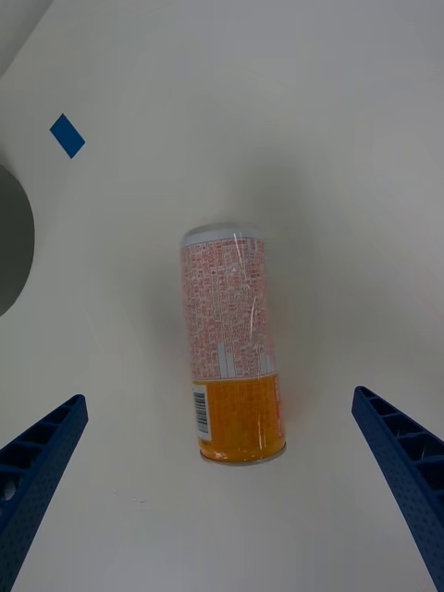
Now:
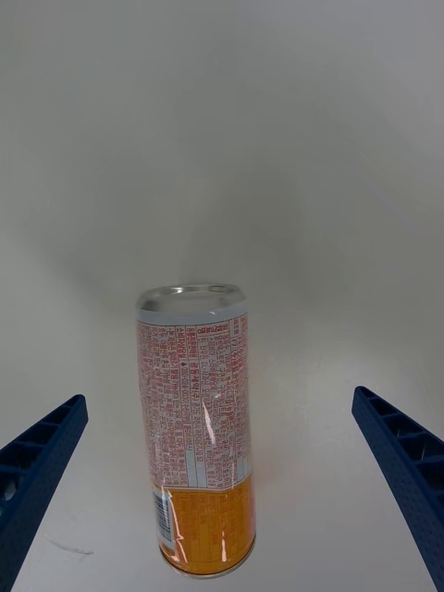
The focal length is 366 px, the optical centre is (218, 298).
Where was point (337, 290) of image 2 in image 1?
[338, 230]
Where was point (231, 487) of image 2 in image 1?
[256, 377]
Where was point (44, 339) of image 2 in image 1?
[114, 301]
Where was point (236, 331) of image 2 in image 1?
[253, 248]
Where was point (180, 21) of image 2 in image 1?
[210, 66]
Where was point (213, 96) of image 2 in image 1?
[234, 107]
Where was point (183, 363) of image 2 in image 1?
[213, 272]
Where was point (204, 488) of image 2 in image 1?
[233, 378]
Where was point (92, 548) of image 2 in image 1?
[145, 493]
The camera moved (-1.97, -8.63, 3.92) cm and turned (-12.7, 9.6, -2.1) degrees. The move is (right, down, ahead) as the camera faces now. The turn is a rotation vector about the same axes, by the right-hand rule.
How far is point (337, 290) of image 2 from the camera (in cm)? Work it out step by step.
Match in image 1: (338, 230)
Lens distortion: small
Corrected for the turn = (338, 230) rotated by (12.7, -9.6, 2.1) degrees = (282, 149)
Shift in y = 149 - 290 = -141 px
Pixels from centre = 149 - 298 = -149 px
Depth = (focal length × move down - pixels from centre × move ahead) / shift = (366 × (-8.63) - (-149) × 3.92) / (-141) = (-3158.58 - (-584.08)) / (-141) = -2574.5 / (-141) = 18.3 cm
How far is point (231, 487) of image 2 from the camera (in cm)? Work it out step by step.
Match in image 1: (256, 377)
Lens distortion: small
Corrected for the turn = (256, 377) rotated by (12.7, -9.6, 2.1) degrees = (193, 295)
Shift in y = 295 - 487 = -192 px
Pixels from centre = 295 - 298 = -3 px
Depth = (focal length × move down - pixels from centre × move ahead) / shift = (366 × (-8.63) - (-3) × 3.92) / (-192) = (-3158.58 - (-11.76)) / (-192) = -3146.82 / (-192) = 16.4 cm
